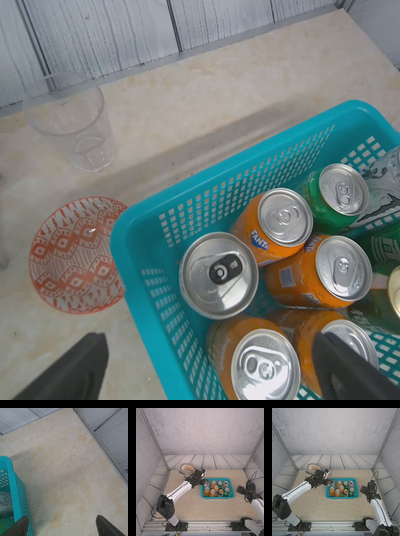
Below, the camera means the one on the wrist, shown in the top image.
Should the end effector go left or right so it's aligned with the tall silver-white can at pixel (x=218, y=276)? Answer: Right
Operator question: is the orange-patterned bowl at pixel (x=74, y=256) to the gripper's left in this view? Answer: Yep
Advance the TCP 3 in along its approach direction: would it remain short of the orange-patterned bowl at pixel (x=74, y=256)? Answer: Yep
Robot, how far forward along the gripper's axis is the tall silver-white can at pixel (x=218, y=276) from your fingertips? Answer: 2.3 in
